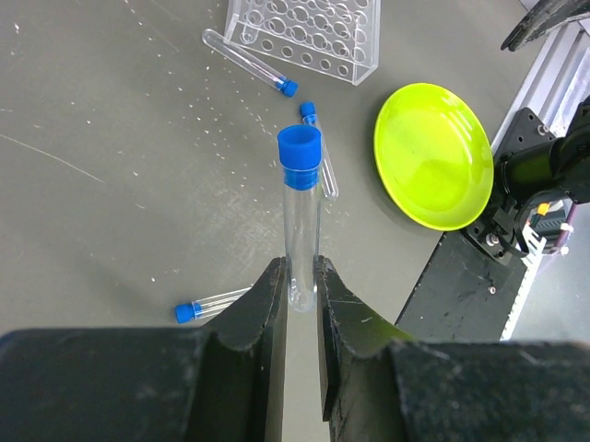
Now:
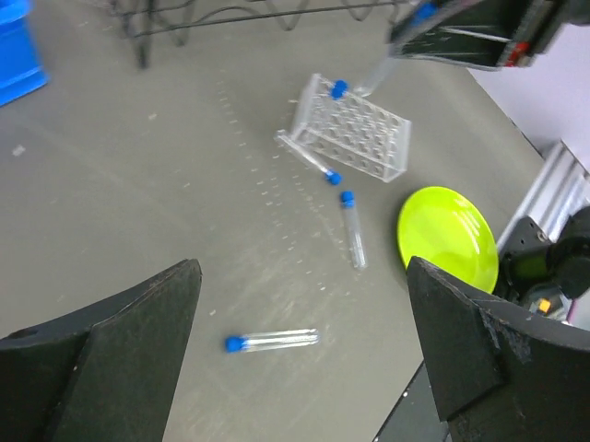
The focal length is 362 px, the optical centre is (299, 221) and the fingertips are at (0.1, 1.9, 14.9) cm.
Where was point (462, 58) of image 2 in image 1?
out of view
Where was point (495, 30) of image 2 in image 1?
out of view
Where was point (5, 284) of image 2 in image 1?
out of view
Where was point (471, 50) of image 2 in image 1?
out of view
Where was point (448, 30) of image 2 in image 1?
out of view
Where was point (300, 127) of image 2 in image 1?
[234, 21]
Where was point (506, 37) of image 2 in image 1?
out of view
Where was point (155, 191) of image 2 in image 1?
[45, 136]
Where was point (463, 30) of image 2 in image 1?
out of view
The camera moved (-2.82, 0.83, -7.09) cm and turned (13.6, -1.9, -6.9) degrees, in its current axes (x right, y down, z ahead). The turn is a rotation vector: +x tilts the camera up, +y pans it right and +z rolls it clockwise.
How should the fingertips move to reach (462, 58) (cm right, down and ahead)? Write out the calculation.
In image 1: out of view, so can't triangulate
Depth by eye ≈ 27.3 cm
Right of the camera ≈ 12.4 cm
Down from the camera ≈ -12.5 cm
Offset = (right, down, depth) - fingertips = (12.4, -12.5, 27.3) - (0.1, 1.9, 14.9) = (12.3, -14.4, 12.4) cm
Between the fingers? no
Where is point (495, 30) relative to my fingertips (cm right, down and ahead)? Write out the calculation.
In image 1: out of view, so can't triangulate
Depth by eye ≈ 25.4 cm
Right of the camera ≈ 14.0 cm
Down from the camera ≈ -13.6 cm
Offset = (right, down, depth) - fingertips = (14.0, -13.6, 25.4) - (0.1, 1.9, 14.9) = (13.9, -15.5, 10.5) cm
Between the fingers? no
